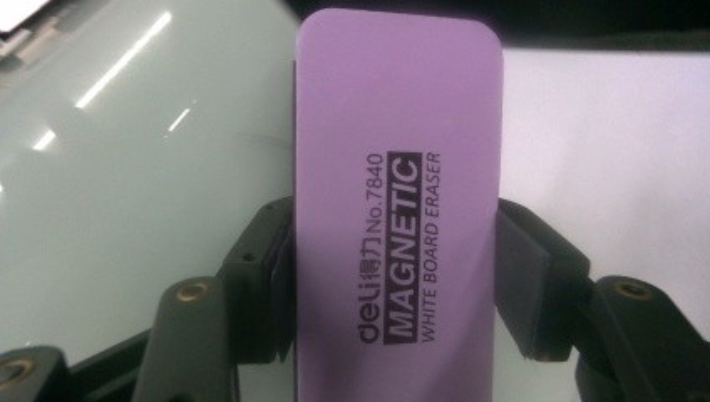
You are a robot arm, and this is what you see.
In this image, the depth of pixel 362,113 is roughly 78 millimeters.
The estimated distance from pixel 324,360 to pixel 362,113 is 54 millimeters.
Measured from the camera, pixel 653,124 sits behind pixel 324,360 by 225 millimeters.
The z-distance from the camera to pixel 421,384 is 81 millimeters.
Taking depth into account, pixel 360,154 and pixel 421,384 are 53 millimeters apart.
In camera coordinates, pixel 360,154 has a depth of 77 millimeters.
